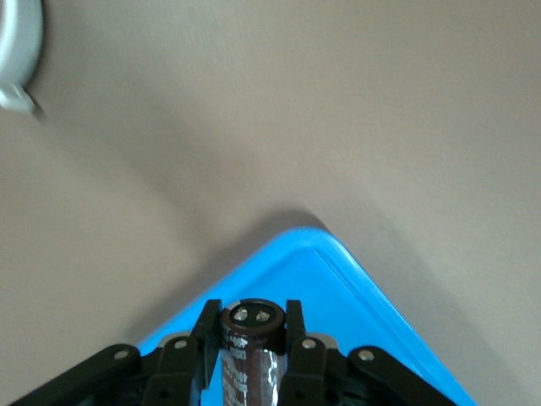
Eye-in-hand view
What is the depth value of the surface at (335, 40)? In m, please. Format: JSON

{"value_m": 0.246}

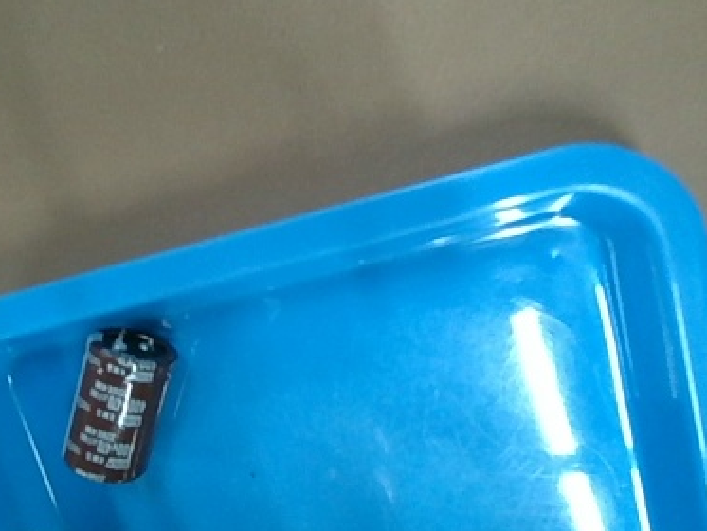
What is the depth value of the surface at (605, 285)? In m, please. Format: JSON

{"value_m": 0.246}

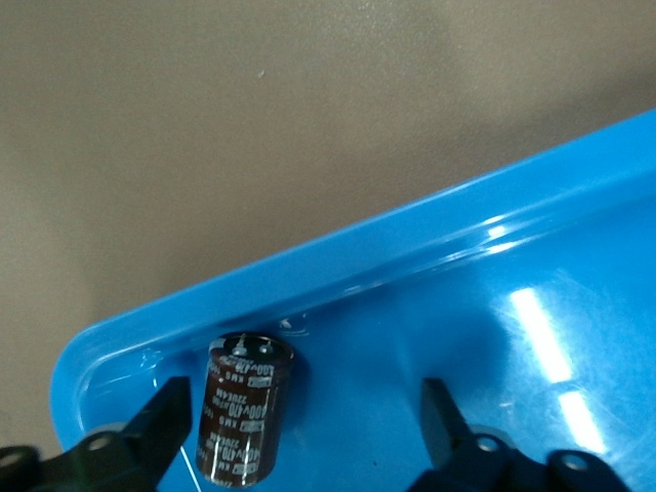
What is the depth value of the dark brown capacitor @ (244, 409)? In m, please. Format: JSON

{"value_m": 0.129}

